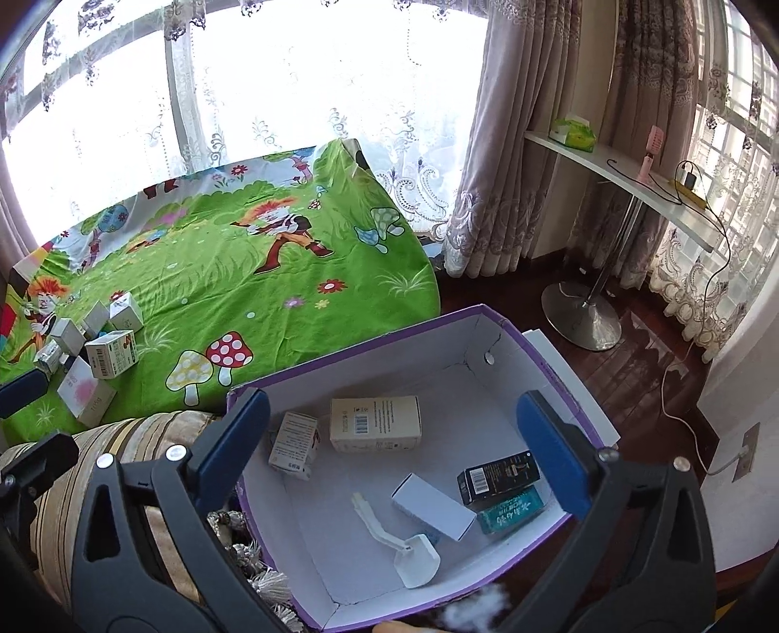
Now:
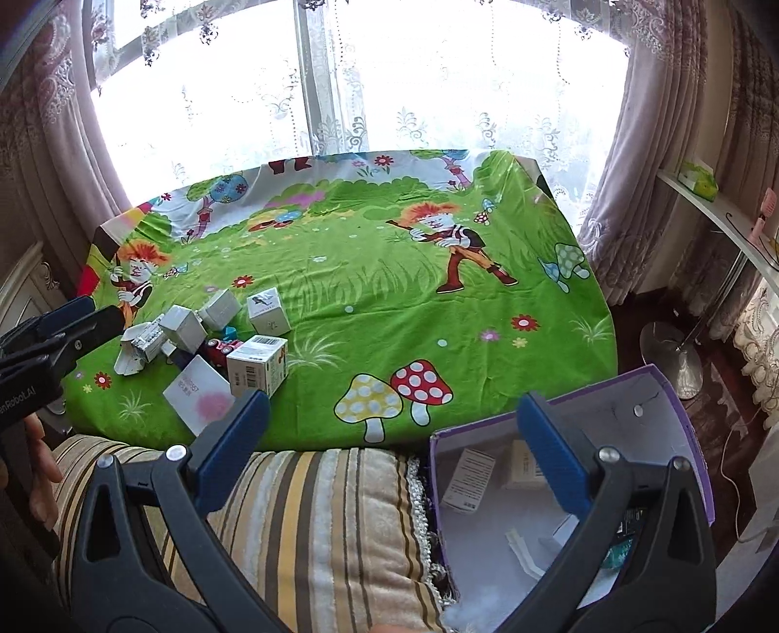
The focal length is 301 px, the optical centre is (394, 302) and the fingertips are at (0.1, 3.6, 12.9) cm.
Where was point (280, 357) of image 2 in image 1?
[125, 343]
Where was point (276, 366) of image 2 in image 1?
[121, 350]
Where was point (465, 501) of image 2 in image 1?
[289, 462]
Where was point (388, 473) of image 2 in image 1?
[194, 425]
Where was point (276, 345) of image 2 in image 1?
[122, 334]
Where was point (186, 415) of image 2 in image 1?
[71, 404]
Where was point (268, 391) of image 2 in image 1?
[112, 369]
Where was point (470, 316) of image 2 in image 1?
[279, 289]
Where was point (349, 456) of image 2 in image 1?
[168, 415]
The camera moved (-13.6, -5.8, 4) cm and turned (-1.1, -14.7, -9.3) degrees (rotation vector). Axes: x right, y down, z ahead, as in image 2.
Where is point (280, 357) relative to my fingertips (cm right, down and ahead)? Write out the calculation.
In image 1: (125, 343)
Lens distortion: too large to triangulate
Estimated depth ≈ 27.6 cm
Right of the camera ≈ -11.2 cm
Down from the camera ≈ 5.4 cm
From the fingertips = (right, down, depth) - fingertips = (-11.2, 5.4, 27.6) - (0.1, 3.6, 12.9) = (-11.3, 1.8, 14.7) cm
Between the fingers? no
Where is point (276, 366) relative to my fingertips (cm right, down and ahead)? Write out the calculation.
In image 1: (121, 350)
Lens distortion: too large to triangulate
Estimated depth ≈ 26.5 cm
Right of the camera ≈ -11.2 cm
Down from the camera ≈ 6.1 cm
From the fingertips = (right, down, depth) - fingertips = (-11.2, 6.1, 26.5) - (0.1, 3.6, 12.9) = (-11.3, 2.5, 13.6) cm
Between the fingers? no
